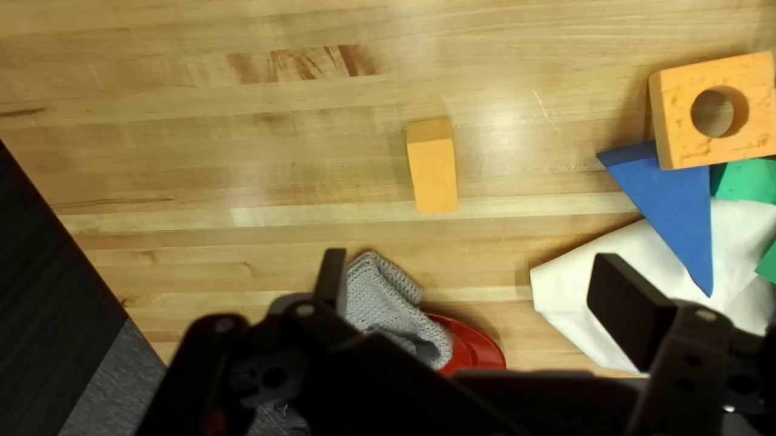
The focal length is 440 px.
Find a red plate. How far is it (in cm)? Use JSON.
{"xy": [478, 353], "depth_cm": 57.8}
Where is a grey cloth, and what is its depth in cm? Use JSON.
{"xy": [384, 292], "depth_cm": 46.9}
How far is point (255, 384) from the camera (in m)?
0.110
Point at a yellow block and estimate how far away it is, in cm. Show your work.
Position in the image: (736, 76)
Edges: (708, 61), (723, 162)
Span in pixels = sqrt((723 - 708)^2 + (162 - 61)^2) = 102 px
Real span ≈ 7.4 cm
Distance = focal length * real span / span in pixels = 440 * 7.4 / 102 = 31.9 cm
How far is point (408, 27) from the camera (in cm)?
33.5
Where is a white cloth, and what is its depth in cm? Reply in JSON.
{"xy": [742, 298], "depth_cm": 45.1}
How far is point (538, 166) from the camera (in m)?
0.408
